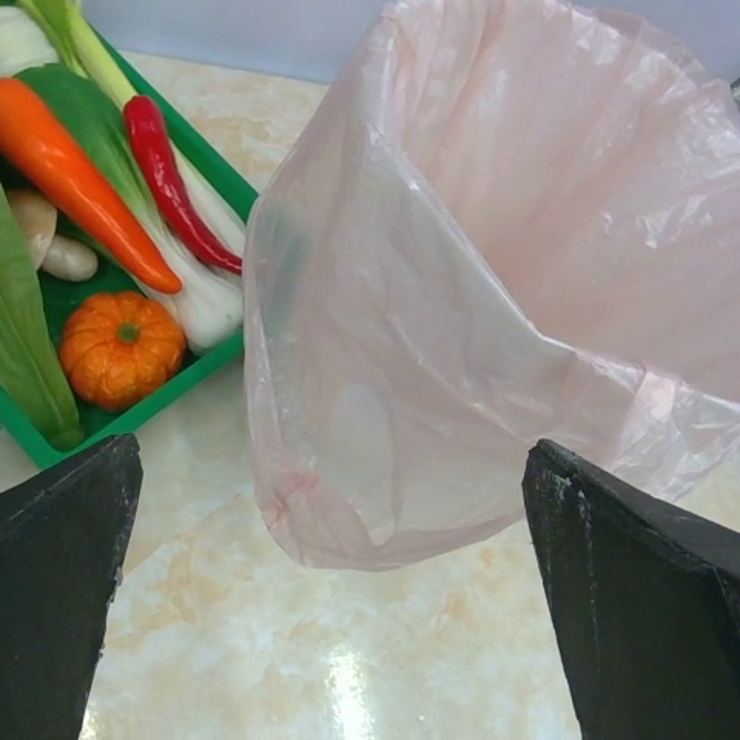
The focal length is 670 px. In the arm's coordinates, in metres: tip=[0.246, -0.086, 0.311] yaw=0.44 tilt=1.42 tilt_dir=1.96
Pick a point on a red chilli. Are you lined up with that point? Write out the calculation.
Red chilli: pixel (144, 122)
Spot straight below the gripper: (156, 651)
Offset right in the image ≈ -0.064 m
Offset up in the image ≈ 0.320 m
Image right, in the arm's axes = (cos(yaw), sin(yaw)) = (cos(0.44), sin(0.44)) = (0.905, 0.426)
Image up, in the arm's axes = (-sin(yaw), cos(yaw)) = (-0.426, 0.905)
Move = offset right × image right + offset up × image up = -0.064 × (0.905, 0.426) + 0.320 × (-0.426, 0.905) = (-0.194, 0.262) m
Target = tip + move = (0.246, -0.086) + (-0.194, 0.262) = (0.052, 0.176) m
Distance to move = √((-0.194)² + 0.262²) = 0.326 m
Lined up (within 0.02 m)? 0.326 ≥ 0.02, so no
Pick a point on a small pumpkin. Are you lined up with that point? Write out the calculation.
Small pumpkin: pixel (121, 338)
Spot straight below the gripper: (156, 651)
Offset right in the image ≈ -0.052 m
Offset up in the image ≈ 0.171 m
Image right, in the arm's axes = (cos(yaw), sin(yaw)) = (cos(0.44), sin(0.44)) = (0.905, 0.426)
Image up, in the arm's axes = (-sin(yaw), cos(yaw)) = (-0.426, 0.905)
Move = offset right × image right + offset up × image up = -0.052 × (0.905, 0.426) + 0.171 × (-0.426, 0.905) = (-0.120, 0.133) m
Target = tip + move = (0.246, -0.086) + (-0.120, 0.133) = (0.126, 0.047) m
Distance to move = √((-0.120)² + 0.133²) = 0.179 m
Lined up (within 0.02 m)? 0.179 ≥ 0.02, so no
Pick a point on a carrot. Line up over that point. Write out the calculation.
Carrot: pixel (22, 127)
Spot straight below the gripper: (156, 651)
Offset right in the image ≈ -0.133 m
Offset up in the image ≈ 0.280 m
Image right, in the arm's axes = (cos(yaw), sin(yaw)) = (cos(0.44), sin(0.44)) = (0.905, 0.426)
Image up, in the arm's axes = (-sin(yaw), cos(yaw)) = (-0.426, 0.905)
Move = offset right × image right + offset up × image up = -0.133 × (0.905, 0.426) + 0.280 × (-0.426, 0.905) = (-0.240, 0.197) m
Target = tip + move = (0.246, -0.086) + (-0.240, 0.197) = (0.006, 0.111) m
Distance to move = √((-0.240)² + 0.197²) = 0.310 m
Already lined up (within 0.02 m)? 0.310 ≥ 0.02, so no
